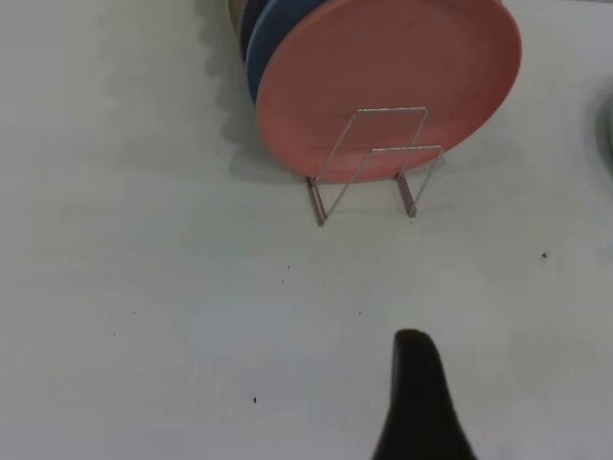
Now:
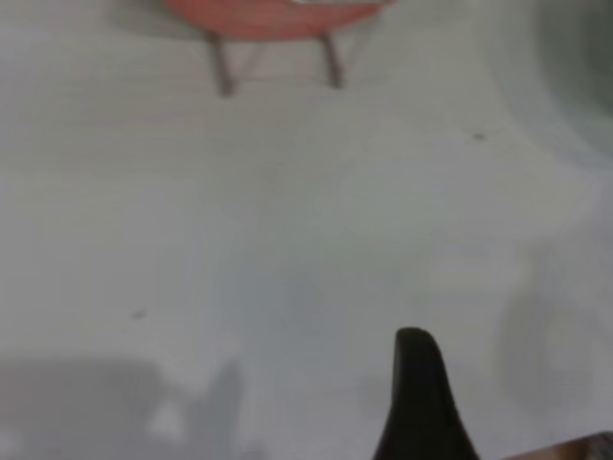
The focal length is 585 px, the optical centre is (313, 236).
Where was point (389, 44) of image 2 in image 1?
[455, 182]
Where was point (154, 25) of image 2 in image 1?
[264, 175]
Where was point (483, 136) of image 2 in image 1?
[547, 256]
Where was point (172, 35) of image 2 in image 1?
[278, 182]
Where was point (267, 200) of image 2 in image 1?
[353, 310]
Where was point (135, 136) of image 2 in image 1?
[247, 258]
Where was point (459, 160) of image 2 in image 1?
[526, 276]
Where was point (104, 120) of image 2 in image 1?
[224, 246]
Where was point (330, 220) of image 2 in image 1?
[409, 328]
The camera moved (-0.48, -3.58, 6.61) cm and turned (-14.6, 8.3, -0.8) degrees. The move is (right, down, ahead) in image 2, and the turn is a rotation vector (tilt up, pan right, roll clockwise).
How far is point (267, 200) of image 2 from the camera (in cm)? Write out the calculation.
Same point in image 1: (353, 310)
Lens distortion: small
Corrected for the turn = (353, 310) rotated by (14.6, -8.3, 0.8) degrees = (268, 160)
Parallax in y = 160 − 200 = -40 px
Pixels from centre = 160 − 236 = -76 px
Depth = (focal length × move down − pixels from centre × move ahead) / parallax = (585 × (-3.58) − (-76) × 6.61) / (-40) = (-2094.3 − (-502.36)) / (-40) = -1591.94 / (-40) = 39.8 cm
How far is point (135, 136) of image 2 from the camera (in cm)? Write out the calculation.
Same point in image 1: (247, 258)
Lens distortion: small
Corrected for the turn = (247, 258) rotated by (14.6, -8.3, 0.8) degrees = (157, 103)
Parallax in y = 103 − 136 = -33 px
Pixels from centre = 103 − 236 = -133 px
Depth = (focal length × move down − pixels from centre × move ahead) / parallax = (585 × (-3.58) − (-133) × 6.61) / (-33) = (-2094.3 − (-879.13)) / (-33) = -1215.17 / (-33) = 36.8 cm
